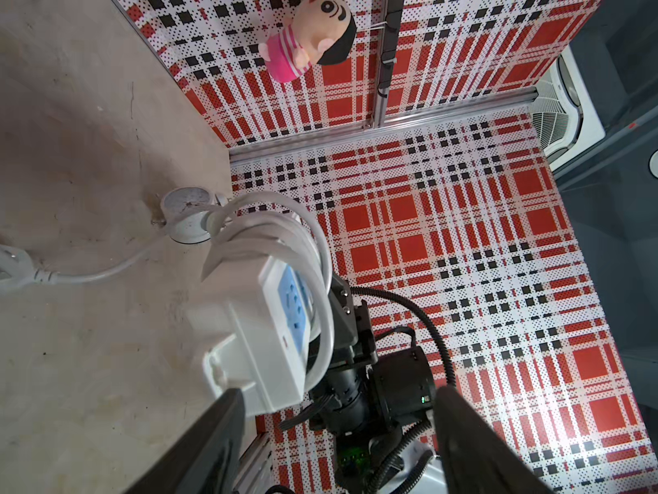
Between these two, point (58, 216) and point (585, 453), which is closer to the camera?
point (58, 216)

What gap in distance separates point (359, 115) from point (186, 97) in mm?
451

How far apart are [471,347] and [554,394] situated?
22.5 cm

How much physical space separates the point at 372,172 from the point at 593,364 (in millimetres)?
758

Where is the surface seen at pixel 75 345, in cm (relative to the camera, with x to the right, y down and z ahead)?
(-24.9, 9.0, 28.2)

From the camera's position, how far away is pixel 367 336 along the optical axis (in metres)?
0.25

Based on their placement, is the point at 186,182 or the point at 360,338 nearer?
the point at 360,338

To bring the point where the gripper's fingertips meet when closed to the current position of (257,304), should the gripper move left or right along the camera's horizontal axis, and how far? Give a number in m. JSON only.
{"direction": "left", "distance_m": 0.029}

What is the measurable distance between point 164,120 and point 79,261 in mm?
312

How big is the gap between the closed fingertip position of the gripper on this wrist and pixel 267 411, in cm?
3.7

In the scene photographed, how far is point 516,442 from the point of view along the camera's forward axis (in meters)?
0.68

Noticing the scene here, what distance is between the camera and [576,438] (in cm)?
66.7

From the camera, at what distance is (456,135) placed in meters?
0.84

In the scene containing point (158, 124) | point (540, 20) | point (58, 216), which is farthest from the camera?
point (540, 20)

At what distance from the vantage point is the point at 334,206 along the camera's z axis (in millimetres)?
834

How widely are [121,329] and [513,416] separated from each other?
85.2 centimetres

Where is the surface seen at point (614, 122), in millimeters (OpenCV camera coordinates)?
(1995, -819, 1855)

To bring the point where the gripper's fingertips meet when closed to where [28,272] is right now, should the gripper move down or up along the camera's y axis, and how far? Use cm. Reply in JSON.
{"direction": "up", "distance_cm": 2.9}

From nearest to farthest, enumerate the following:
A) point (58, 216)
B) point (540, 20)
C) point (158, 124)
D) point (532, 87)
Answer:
point (58, 216) → point (158, 124) → point (540, 20) → point (532, 87)

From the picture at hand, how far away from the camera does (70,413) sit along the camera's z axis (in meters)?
0.27

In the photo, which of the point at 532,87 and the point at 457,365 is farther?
the point at 532,87

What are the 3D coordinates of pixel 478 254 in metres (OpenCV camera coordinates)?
(0.422, 0.019, 0.770)

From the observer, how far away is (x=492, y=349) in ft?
2.36

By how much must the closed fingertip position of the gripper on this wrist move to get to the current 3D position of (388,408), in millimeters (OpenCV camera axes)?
(56, 100, 178)

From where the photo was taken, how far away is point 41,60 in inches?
11.81

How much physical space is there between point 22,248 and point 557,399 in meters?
1.02

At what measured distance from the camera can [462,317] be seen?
741mm
